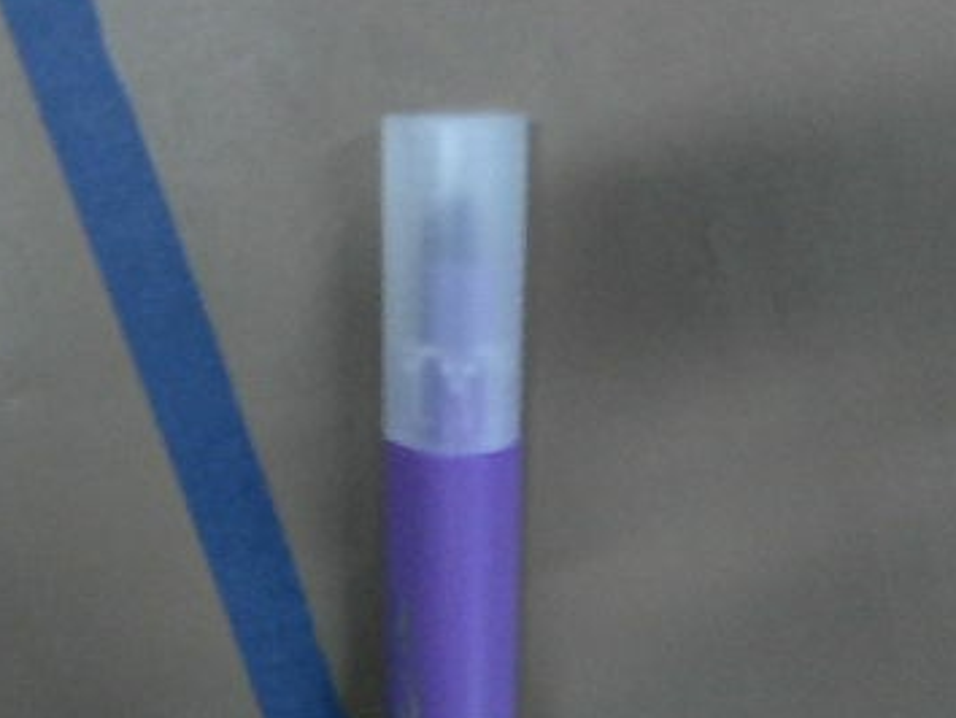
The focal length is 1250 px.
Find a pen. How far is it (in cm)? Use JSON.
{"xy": [452, 166], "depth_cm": 13.2}
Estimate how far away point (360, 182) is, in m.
0.140
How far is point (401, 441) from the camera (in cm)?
14.0
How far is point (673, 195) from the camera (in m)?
0.140
